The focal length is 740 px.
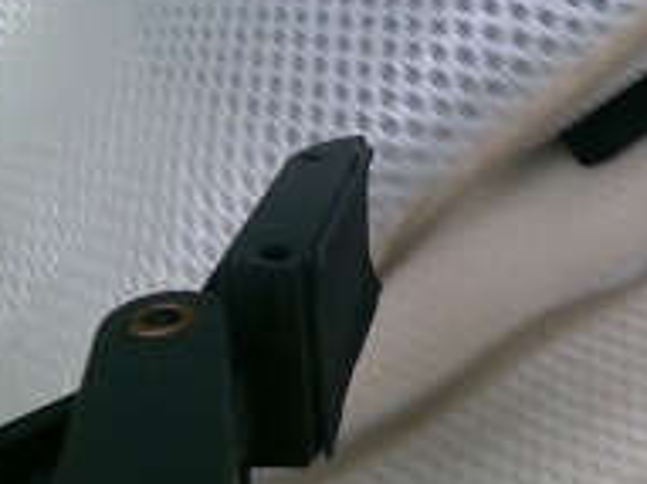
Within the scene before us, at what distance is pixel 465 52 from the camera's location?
0.446 ft

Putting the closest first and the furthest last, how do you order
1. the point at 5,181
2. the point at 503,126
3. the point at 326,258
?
the point at 326,258
the point at 503,126
the point at 5,181

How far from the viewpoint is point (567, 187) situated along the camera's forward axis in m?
0.172

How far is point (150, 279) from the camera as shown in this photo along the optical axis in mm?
162

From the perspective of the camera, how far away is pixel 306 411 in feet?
0.266

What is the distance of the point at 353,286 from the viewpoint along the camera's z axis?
93 millimetres

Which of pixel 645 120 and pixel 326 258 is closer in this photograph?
pixel 326 258

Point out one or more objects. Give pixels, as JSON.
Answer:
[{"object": "beige-corded hem", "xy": [506, 154]}]

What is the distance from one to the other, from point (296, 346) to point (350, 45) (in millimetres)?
87

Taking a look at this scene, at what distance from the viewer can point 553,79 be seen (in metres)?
0.130

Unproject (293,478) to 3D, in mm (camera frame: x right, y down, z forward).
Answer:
(-5, 45, 147)

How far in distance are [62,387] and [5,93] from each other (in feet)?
0.269

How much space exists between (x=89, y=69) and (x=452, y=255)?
3.91 inches

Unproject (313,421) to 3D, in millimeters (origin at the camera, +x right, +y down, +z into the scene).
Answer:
(-1, 19, 83)

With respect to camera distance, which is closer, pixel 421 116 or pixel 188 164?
pixel 421 116

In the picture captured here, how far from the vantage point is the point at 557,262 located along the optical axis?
6.47 inches

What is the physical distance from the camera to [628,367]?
14.6 centimetres

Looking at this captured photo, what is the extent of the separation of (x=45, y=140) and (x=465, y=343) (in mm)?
112
